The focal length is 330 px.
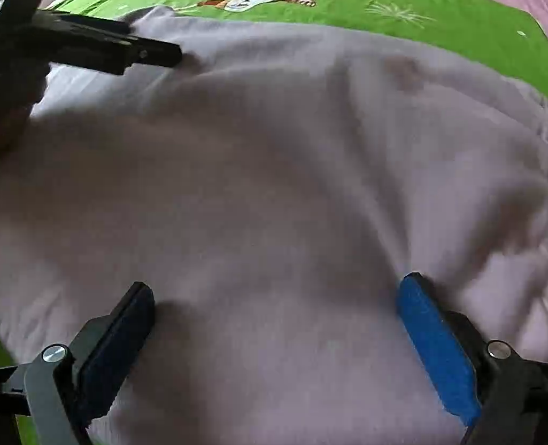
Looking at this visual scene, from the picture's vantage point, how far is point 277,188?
0.137 metres

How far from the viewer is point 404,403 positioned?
0.295ft

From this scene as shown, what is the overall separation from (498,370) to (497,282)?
0.052 m

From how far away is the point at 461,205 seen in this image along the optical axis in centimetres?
11.6

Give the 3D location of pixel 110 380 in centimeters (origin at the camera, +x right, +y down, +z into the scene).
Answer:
(-4.4, 4.4, 7.5)

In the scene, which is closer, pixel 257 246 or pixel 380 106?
pixel 257 246

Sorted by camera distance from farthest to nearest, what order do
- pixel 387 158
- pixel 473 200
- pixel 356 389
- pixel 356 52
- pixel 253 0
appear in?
pixel 253 0, pixel 356 52, pixel 387 158, pixel 473 200, pixel 356 389

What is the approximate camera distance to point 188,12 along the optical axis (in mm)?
272

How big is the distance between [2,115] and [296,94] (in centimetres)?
19.0

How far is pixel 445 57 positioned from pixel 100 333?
22.6 centimetres

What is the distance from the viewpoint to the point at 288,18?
23.5 centimetres

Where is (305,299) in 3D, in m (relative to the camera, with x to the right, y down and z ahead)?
(0.011, 0.027, 0.112)

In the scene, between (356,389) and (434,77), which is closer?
(356,389)

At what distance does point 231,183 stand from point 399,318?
8.7 cm

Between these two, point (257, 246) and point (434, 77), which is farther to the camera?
point (434, 77)

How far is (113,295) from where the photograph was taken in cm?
11.9

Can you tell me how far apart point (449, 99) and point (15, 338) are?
0.245 metres

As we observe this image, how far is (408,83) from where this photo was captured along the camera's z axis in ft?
0.513

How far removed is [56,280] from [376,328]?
0.437ft

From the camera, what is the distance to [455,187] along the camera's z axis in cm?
12.1

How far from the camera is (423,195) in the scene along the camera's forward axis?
0.410 ft

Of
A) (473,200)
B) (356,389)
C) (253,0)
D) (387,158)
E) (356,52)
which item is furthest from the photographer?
(253,0)

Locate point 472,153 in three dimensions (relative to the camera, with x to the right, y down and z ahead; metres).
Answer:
(0.090, -0.030, 0.127)
